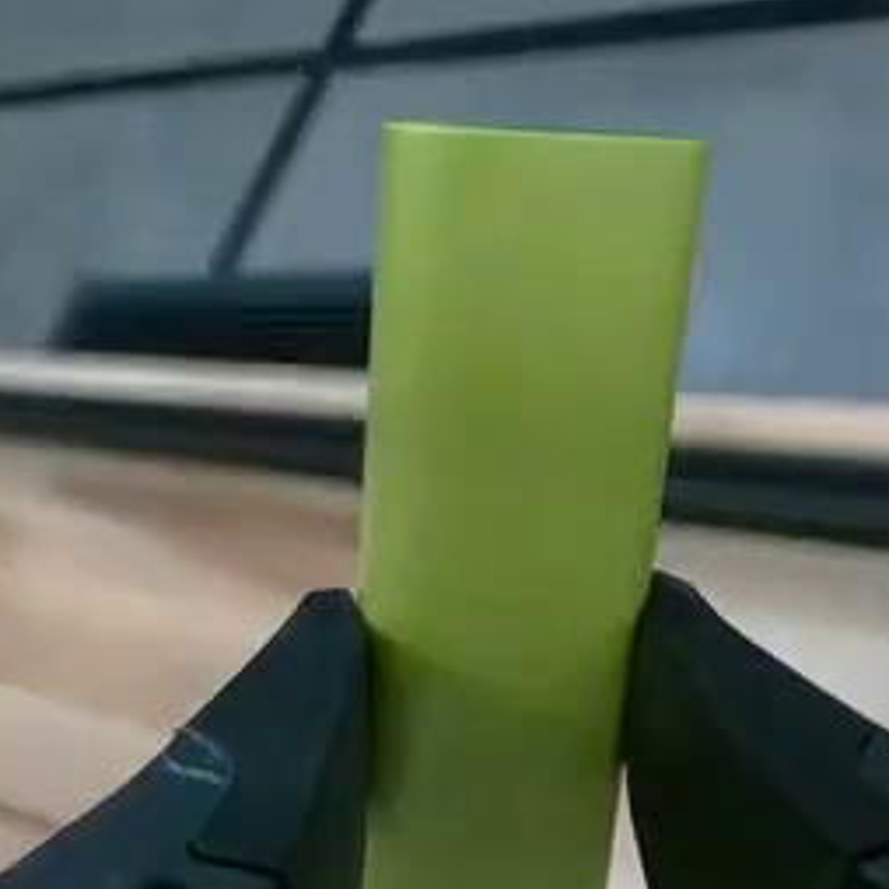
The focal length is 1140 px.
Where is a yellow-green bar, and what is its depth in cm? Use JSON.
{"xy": [537, 222], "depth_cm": 8.7}
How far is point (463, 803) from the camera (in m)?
0.098
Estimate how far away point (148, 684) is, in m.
0.390
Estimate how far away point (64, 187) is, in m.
2.254
